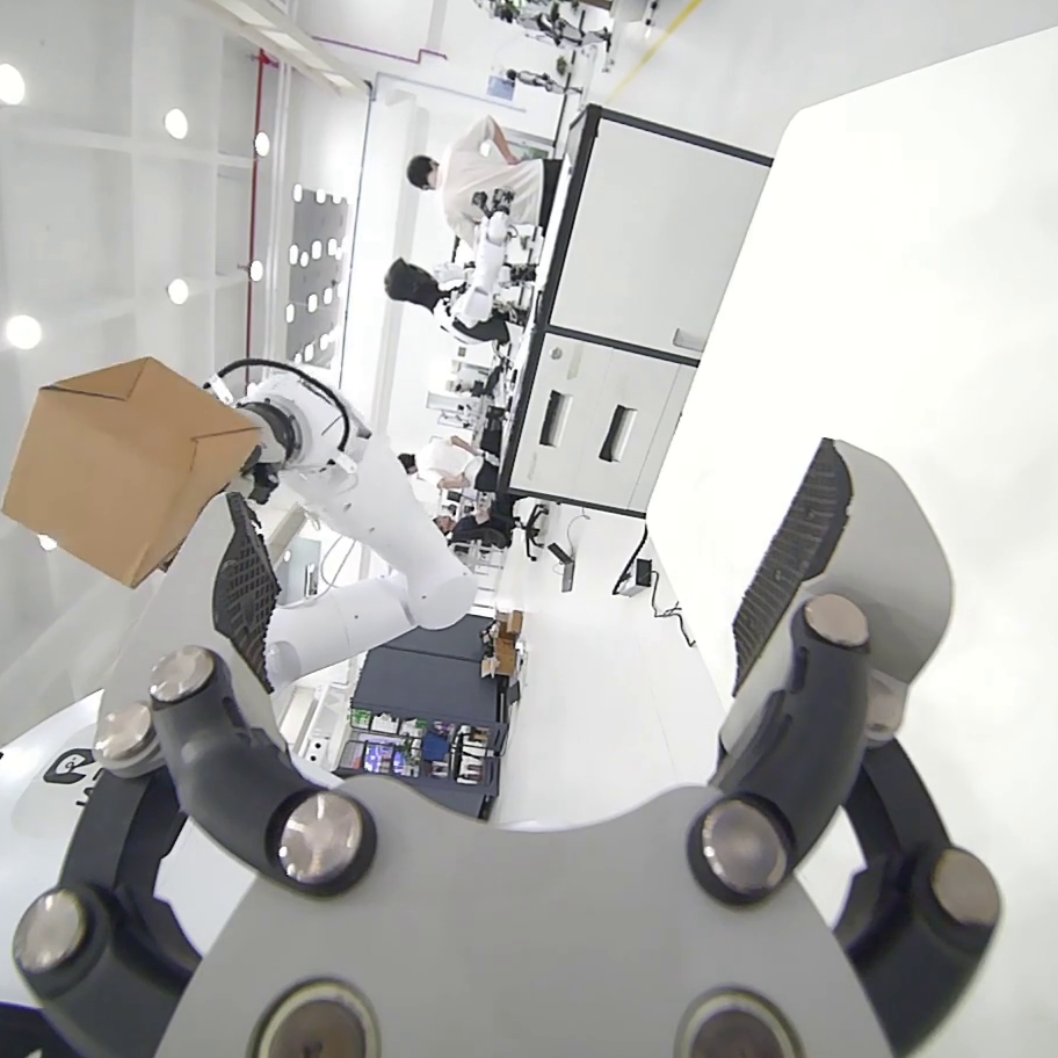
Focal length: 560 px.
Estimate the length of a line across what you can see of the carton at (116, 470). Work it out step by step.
Physical size ≈ 11.0 cm
Opposite edges: (67, 551), (176, 372)
Size in pixels = √((176 - 67)² + (551 - 372)²) = 210 px
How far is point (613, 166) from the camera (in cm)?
93.8
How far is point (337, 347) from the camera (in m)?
6.89
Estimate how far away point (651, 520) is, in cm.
87.3
